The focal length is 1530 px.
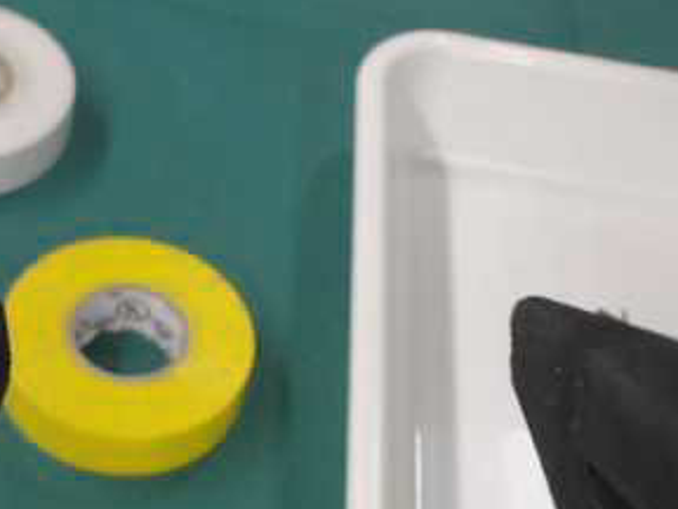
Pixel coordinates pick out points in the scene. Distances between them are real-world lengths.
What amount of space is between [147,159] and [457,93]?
0.355 feet

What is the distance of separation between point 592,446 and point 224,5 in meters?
0.46

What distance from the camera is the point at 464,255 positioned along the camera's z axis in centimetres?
51.6

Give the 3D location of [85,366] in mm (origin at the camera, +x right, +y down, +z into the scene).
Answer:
(-72, 32, 430)

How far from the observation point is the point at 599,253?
0.53 m

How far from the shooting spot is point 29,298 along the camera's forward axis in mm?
440

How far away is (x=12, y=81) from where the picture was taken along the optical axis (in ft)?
1.61

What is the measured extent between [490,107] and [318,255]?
0.08 m

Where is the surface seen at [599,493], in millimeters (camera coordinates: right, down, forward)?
(23, 21, 133)

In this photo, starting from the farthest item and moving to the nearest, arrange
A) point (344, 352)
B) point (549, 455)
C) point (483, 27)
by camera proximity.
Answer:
point (483, 27) → point (344, 352) → point (549, 455)

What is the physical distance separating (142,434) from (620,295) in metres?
0.18

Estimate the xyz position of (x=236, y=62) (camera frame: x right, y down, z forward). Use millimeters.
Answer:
(-37, -69, 553)

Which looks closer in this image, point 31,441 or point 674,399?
point 674,399

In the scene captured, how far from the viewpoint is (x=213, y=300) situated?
454mm

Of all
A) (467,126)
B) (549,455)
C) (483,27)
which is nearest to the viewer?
(549,455)

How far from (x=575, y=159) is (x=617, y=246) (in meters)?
0.04

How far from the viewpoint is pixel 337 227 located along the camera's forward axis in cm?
51.2

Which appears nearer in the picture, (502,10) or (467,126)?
(467,126)

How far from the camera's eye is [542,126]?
53.6 centimetres

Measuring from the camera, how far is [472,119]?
0.53m

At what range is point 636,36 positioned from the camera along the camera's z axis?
0.62m

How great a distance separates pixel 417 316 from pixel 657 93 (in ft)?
0.39

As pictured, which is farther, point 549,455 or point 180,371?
point 180,371
